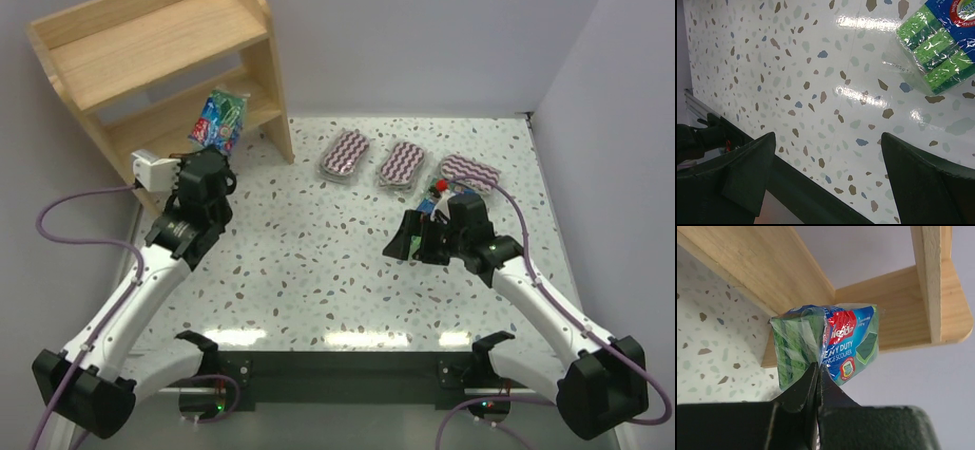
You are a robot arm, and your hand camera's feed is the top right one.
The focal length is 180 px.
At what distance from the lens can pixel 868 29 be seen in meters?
0.233

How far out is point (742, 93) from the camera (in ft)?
1.456

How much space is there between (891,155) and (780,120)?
11.46 inches

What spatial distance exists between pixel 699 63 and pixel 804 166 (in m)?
0.474

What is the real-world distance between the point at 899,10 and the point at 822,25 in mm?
112

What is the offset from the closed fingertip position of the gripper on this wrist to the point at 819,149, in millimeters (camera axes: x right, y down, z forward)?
(-16, 43, 179)

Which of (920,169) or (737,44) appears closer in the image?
(920,169)

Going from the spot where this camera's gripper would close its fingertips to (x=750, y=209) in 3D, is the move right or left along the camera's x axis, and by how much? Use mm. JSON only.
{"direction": "left", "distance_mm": 43}

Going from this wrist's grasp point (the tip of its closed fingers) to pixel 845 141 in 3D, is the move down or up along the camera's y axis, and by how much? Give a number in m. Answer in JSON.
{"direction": "down", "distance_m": 0.025}

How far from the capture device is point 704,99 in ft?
1.929

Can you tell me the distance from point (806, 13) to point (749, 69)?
0.196 metres

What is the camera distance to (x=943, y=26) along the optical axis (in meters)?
0.130

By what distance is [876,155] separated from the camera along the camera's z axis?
0.264 metres

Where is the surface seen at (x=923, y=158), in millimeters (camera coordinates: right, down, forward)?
(46, 21, 90)

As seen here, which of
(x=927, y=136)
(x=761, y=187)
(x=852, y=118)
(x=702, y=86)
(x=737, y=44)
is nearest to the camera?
(x=761, y=187)

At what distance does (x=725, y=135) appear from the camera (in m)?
0.512

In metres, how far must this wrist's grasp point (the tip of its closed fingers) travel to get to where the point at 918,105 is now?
0.130

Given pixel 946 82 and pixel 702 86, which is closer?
pixel 946 82

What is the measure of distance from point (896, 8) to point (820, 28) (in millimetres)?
111

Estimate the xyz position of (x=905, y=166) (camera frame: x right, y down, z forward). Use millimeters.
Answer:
(43, 29, 102)

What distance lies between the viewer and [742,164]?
0.302ft

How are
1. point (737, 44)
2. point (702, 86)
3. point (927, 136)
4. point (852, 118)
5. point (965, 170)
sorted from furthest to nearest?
point (702, 86) → point (737, 44) → point (852, 118) → point (927, 136) → point (965, 170)

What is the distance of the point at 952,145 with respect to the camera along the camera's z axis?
0.205 m

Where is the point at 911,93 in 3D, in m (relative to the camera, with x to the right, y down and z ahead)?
(0.098, -0.026, 0.220)

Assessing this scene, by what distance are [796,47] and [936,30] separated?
0.753 feet

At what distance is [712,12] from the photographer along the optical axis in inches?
17.71

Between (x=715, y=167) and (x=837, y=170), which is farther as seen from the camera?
(x=837, y=170)
